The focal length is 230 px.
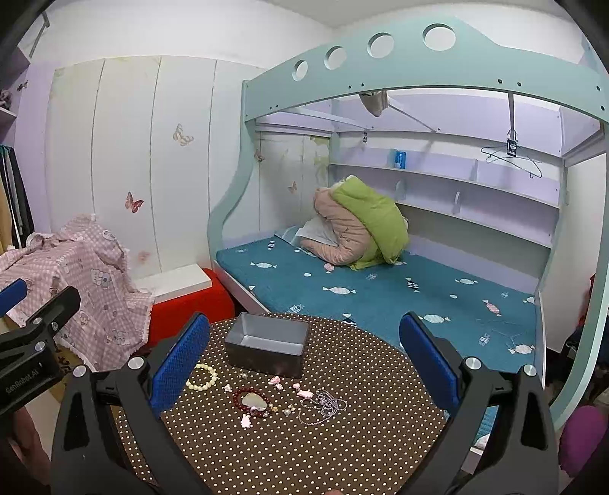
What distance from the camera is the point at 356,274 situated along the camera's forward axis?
1368 mm

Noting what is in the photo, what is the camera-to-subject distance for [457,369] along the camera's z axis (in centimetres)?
6.1

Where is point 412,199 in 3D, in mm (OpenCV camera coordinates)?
(789, -352, 1559)

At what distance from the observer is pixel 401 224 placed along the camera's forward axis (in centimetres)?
143.7

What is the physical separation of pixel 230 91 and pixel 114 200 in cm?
103.8

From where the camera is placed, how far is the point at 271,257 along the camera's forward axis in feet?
5.115

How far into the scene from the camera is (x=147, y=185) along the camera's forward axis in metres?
1.168

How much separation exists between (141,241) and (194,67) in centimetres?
118.7

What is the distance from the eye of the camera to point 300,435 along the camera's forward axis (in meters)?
0.270

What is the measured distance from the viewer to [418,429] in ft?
0.839

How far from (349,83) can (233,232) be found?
49.99 inches

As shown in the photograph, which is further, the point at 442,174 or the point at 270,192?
the point at 270,192

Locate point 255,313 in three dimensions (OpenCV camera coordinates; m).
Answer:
(-0.250, 0.339, 1.175)

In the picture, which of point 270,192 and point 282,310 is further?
point 270,192

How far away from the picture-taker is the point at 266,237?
1867mm

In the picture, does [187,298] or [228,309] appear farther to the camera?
[228,309]

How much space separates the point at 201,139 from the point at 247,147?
346mm

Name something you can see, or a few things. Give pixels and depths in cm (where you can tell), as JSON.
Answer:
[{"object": "dark red bead bracelet", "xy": [251, 401]}, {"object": "cream bead bracelet", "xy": [201, 376]}, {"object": "round brown polka-dot table", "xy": [342, 457]}, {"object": "grey metal box", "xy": [267, 342], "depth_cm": 46.6}, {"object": "teal bunk bed", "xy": [380, 289], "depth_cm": 121.0}, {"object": "silver chain", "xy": [324, 405]}]
